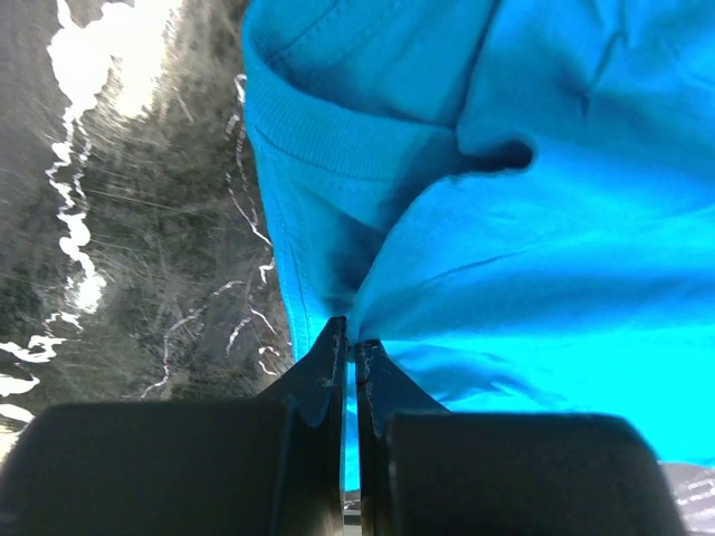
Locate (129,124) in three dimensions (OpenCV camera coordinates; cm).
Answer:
(-5.4, -3.5, 10.2)

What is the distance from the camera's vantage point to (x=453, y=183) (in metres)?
0.116

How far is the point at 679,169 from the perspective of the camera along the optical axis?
122mm

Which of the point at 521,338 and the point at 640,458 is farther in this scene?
the point at 521,338

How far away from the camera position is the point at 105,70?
9.3 centimetres

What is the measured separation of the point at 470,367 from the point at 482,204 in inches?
3.38

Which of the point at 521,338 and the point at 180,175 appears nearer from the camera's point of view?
the point at 180,175

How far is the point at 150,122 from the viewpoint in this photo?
0.102 m

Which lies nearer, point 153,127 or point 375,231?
point 153,127

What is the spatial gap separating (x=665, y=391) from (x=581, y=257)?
125 mm

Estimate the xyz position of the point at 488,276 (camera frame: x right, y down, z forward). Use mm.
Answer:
(44, 1, 149)

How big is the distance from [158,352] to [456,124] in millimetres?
140

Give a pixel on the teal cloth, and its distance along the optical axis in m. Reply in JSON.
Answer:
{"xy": [503, 257], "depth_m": 0.144}

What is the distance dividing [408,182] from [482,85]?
30 millimetres

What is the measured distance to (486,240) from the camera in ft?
0.445

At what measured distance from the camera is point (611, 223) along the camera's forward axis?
0.134 metres

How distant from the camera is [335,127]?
0.106 metres

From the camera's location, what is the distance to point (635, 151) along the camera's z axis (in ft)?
0.385
